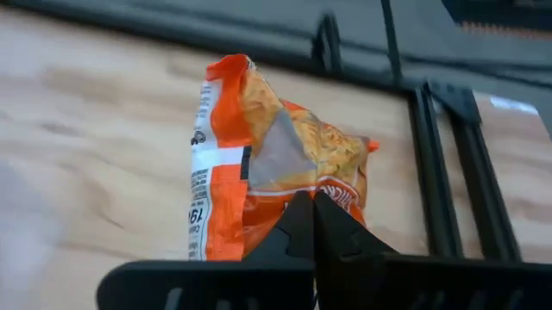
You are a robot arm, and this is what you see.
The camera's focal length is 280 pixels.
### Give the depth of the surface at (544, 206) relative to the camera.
246 millimeters

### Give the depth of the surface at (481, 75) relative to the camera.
331 millimeters

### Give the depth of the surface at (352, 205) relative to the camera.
123 millimeters

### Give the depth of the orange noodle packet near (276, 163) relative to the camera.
120 millimeters

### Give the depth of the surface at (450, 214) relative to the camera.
222 millimeters

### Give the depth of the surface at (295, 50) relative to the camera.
316 millimeters

